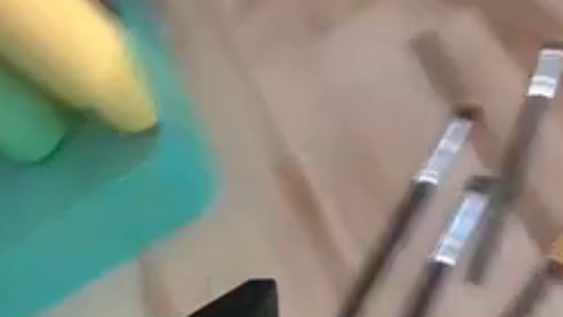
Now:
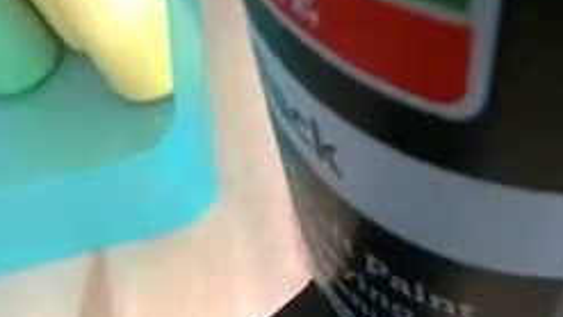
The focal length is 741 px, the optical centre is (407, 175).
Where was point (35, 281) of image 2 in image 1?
[103, 287]
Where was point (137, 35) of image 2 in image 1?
[121, 82]
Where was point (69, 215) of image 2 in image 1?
[111, 225]
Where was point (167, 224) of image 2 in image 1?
[186, 213]
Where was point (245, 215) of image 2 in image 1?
[241, 189]
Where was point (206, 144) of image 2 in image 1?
[196, 146]
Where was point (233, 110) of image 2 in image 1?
[212, 116]
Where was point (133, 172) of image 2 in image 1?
[145, 177]
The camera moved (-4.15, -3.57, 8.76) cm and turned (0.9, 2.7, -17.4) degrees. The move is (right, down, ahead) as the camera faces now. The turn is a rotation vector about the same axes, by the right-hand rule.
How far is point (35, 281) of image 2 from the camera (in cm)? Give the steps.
Same point in image 1: (103, 287)
Lens distortion: small
Without the rotation = (103, 287) rotated by (-0.9, -2.7, 17.4) degrees = (39, 198)
Shift in y = 198 − 281 = -83 px
Pixels from centre = 198 − 175 = 23 px
Depth = (focal length × move down − pixels from centre × move ahead) ÷ shift = (741 × (-3.57) − 23 × 8.76) ÷ (-83) = (-2645.37 − 201.48) ÷ (-83) = -2846.85 ÷ (-83) = 34.3 cm
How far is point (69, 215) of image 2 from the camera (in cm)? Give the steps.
Same point in image 1: (111, 225)
Lens distortion: small
Without the rotation = (111, 225) rotated by (-0.9, -2.7, 17.4) degrees = (67, 140)
Shift in y = 140 − 215 = -75 px
Pixels from centre = 140 − 175 = -35 px
Depth = (focal length × move down − pixels from centre × move ahead) ÷ shift = (741 × (-3.57) − (-35) × 8.76) ÷ (-75) = (-2645.37 − (-306.6)) ÷ (-75) = -2338.77 ÷ (-75) = 31.2 cm
